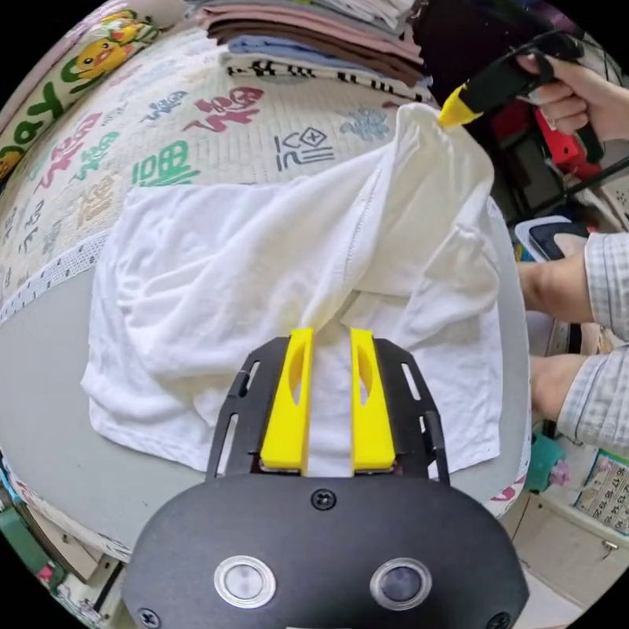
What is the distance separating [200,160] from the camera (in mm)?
256

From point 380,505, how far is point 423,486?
0.043 ft

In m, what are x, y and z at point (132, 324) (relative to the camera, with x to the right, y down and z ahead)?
(-0.209, 0.008, 0.203)

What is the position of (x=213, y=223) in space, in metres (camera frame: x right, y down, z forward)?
(-0.124, -0.112, 0.242)

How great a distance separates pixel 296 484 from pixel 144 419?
269 millimetres

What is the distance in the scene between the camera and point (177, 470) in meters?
0.200

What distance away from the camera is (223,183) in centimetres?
25.2

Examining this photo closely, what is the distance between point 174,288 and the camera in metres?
0.219

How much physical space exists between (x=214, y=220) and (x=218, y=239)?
3.0cm

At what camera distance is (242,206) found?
0.245 metres

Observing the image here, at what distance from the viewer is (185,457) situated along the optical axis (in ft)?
0.663

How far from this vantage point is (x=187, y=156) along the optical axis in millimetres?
254

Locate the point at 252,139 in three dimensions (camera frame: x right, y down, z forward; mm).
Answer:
(-98, -269, 271)

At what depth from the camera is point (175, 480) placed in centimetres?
19.7

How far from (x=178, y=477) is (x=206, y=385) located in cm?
13.8

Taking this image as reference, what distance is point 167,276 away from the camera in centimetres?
21.9
